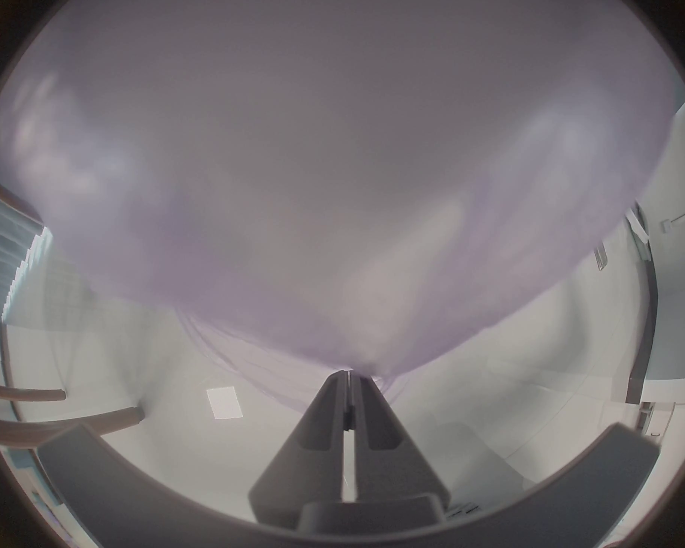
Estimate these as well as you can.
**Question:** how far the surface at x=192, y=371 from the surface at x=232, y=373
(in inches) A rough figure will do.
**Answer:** Somewhere around 2in.

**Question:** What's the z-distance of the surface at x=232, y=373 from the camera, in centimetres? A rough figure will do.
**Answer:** Close to 21cm.

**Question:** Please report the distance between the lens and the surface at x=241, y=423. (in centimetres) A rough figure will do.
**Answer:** Roughly 15cm.

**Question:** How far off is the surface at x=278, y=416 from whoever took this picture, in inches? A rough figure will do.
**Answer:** The camera is 6in from the surface at x=278, y=416.

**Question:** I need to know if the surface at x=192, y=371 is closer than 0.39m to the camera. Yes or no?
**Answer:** Yes

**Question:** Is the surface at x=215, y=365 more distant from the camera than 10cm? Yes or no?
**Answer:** Yes

